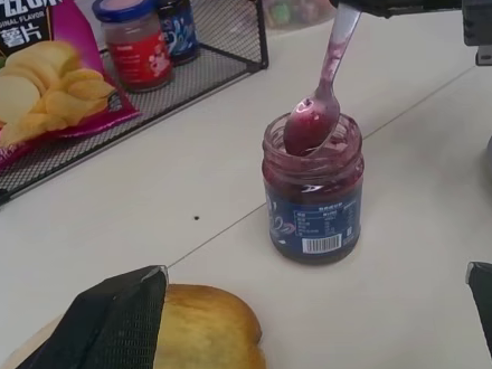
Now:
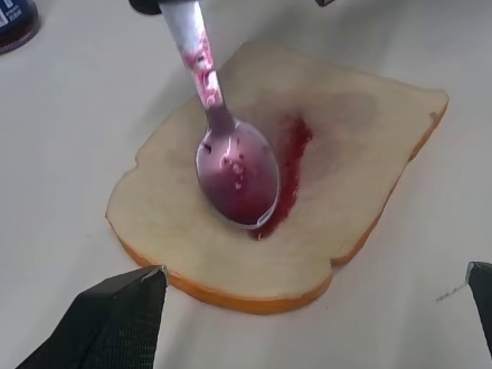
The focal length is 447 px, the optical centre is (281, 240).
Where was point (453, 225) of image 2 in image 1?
out of view
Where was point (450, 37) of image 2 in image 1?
out of view
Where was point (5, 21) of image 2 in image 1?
[337, 244]
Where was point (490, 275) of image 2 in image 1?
on the gripper
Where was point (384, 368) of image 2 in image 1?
out of view
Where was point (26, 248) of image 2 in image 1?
out of view
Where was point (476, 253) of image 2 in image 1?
out of view
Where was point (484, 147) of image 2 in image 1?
out of view
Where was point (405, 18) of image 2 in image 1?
out of view
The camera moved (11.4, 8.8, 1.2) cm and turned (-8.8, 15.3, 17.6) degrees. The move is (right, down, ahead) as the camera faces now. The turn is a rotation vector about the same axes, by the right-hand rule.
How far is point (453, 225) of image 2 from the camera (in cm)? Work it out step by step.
In image 1: out of view, so can't triangulate
Estimated depth ≈ 17.1 cm
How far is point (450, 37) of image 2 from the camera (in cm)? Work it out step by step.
In image 1: out of view, so can't triangulate
Estimated depth ≈ 23.7 cm
